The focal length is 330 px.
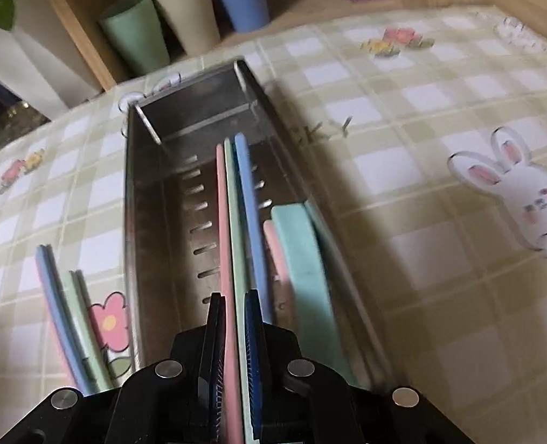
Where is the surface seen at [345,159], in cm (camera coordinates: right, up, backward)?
(4.6, 4.0, -20.7)

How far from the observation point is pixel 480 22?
0.294 m

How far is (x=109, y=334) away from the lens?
16.9 cm

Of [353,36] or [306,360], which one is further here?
[353,36]

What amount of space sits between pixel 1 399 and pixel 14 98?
0.641 metres

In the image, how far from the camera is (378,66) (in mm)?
263

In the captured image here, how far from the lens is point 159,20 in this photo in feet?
1.158

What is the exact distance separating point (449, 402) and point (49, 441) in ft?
0.484

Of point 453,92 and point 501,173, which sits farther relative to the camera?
point 453,92

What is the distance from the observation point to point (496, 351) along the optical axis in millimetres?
124

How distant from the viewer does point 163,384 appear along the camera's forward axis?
70 mm

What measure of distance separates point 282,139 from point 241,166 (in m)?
0.051

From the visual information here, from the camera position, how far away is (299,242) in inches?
5.71

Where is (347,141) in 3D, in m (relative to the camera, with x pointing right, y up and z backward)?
(0.050, 0.054, -0.216)

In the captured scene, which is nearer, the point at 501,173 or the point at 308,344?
the point at 308,344

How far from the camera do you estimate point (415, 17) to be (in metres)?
0.315

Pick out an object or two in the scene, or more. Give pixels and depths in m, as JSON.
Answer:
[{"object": "long slotted steel box", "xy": [151, 218], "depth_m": 0.181}, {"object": "pink chopstick", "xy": [224, 245], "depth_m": 0.182}]

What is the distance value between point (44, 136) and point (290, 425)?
421 mm
